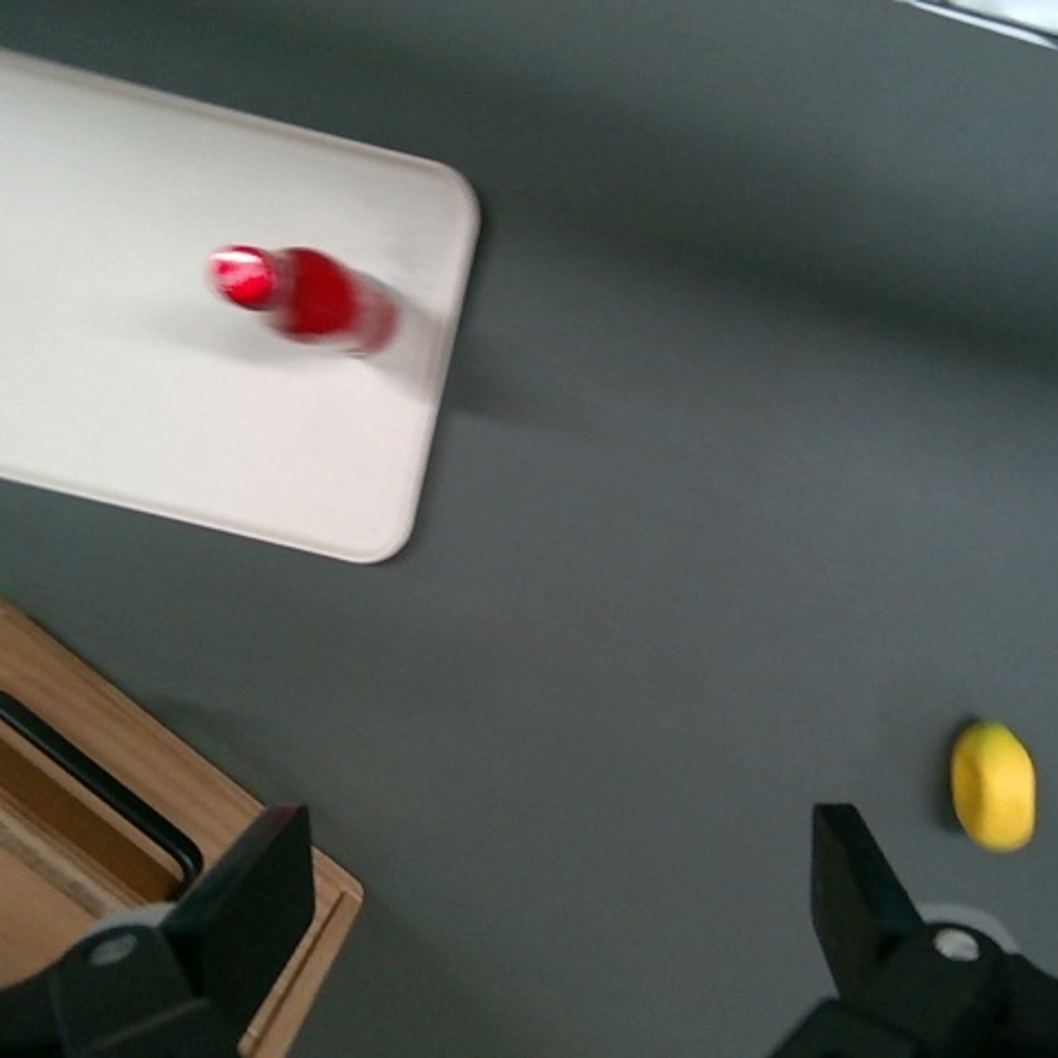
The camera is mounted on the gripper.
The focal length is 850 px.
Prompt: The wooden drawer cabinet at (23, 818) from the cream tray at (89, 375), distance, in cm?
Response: 28.4 cm.

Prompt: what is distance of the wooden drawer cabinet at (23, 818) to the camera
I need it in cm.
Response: 44.5 cm.

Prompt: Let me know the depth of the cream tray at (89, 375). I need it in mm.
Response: 563 mm.

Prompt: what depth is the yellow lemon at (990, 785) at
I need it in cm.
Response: 57.0 cm.

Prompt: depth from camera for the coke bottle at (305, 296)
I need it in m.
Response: 0.427 m.

